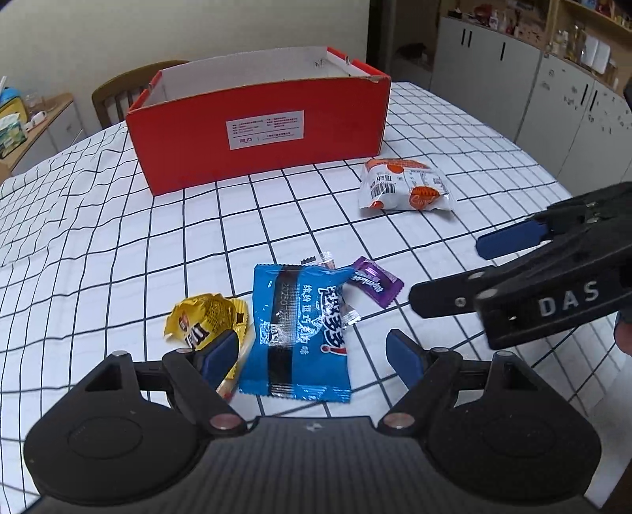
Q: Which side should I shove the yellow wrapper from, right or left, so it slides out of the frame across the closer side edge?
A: right
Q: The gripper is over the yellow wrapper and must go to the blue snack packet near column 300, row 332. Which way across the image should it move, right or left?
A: right
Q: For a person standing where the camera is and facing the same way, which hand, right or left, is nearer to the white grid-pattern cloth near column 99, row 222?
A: left
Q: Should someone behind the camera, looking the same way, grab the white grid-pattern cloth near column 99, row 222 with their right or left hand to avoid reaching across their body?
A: left
